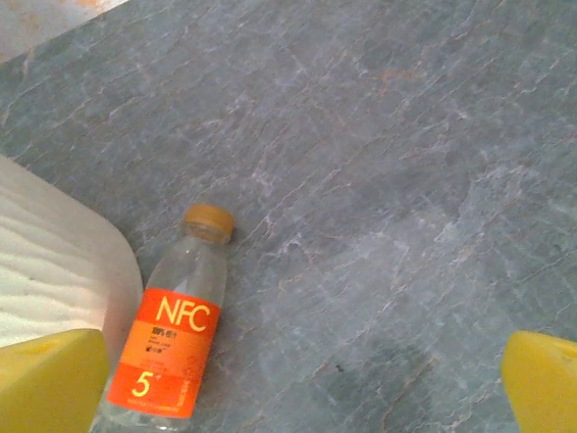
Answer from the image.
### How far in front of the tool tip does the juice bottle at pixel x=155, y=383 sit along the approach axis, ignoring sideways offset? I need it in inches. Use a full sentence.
The approach-axis offset between the TCP and the juice bottle at pixel x=155, y=383 is 4 inches.

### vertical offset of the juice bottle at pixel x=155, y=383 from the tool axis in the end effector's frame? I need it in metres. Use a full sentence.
The up/down move of the end effector in its own frame that lines it up with the juice bottle at pixel x=155, y=383 is 0.14 metres down.

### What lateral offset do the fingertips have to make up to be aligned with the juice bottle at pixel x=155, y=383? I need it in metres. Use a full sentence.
Seen from the wrist camera, the juice bottle at pixel x=155, y=383 is offset from the fingertips by 0.10 metres to the left.

